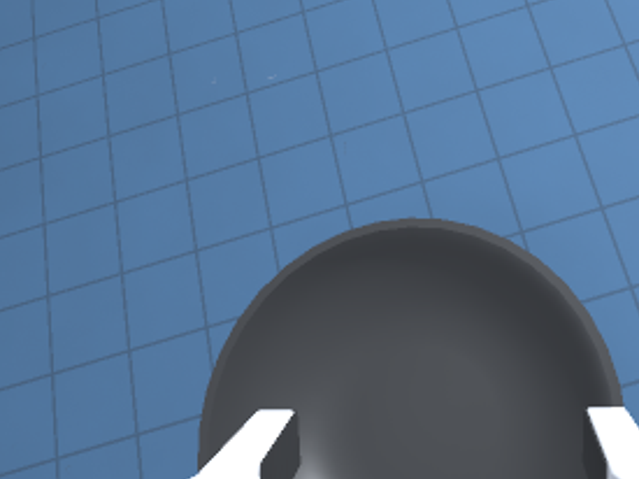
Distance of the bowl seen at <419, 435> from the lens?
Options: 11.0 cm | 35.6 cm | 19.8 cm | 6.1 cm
19.8 cm
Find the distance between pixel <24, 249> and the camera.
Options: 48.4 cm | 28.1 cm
28.1 cm
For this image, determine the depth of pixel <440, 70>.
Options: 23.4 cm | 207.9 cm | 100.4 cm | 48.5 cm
23.4 cm
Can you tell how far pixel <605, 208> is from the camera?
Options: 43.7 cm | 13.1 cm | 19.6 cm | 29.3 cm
19.6 cm
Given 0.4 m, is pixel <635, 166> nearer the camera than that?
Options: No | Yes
Yes
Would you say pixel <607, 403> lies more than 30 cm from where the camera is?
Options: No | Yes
No
